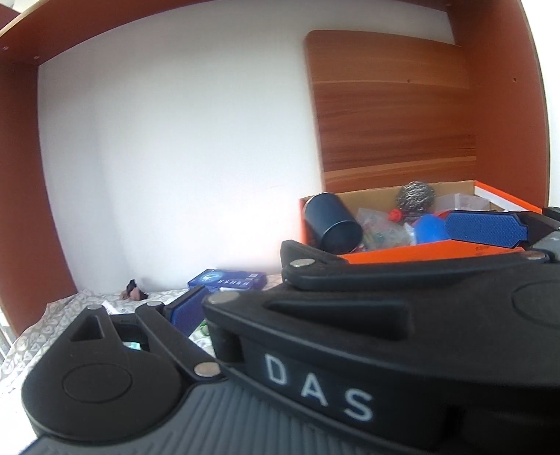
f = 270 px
<question>Give me the depth of the spot at pixel (493,164).</question>
<answer>approx. 353 mm</answer>
<question>Less than 200 mm between the lens and the spot at pixel (255,269)?</question>
<answer>no</answer>
<question>Next, the distance between the spot at pixel (255,269) and the spot at pixel (211,129).</question>
<answer>approx. 210 mm</answer>
